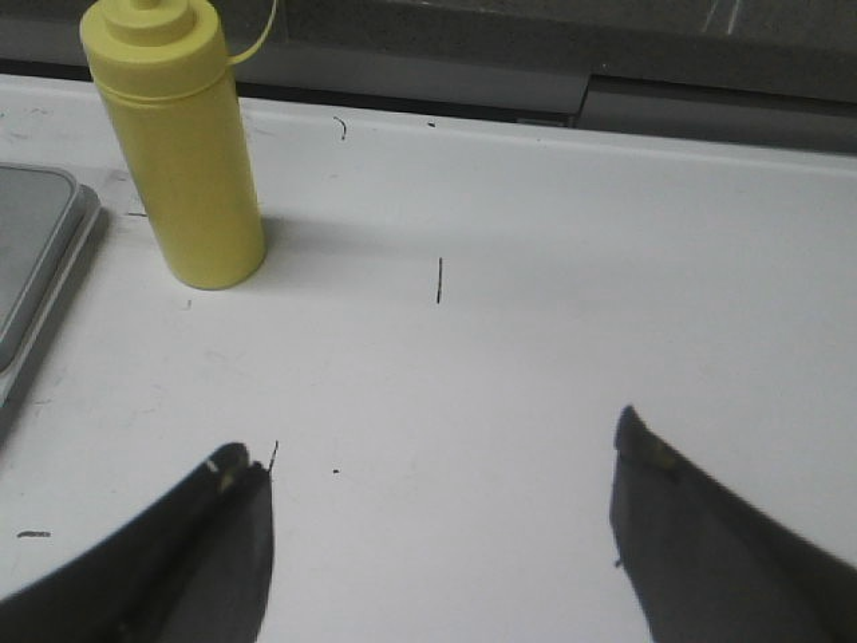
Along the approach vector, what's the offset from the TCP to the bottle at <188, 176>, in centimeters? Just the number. 23.5
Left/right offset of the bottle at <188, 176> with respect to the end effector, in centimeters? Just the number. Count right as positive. -12.3
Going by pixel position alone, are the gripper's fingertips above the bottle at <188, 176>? no
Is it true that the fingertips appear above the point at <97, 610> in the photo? yes
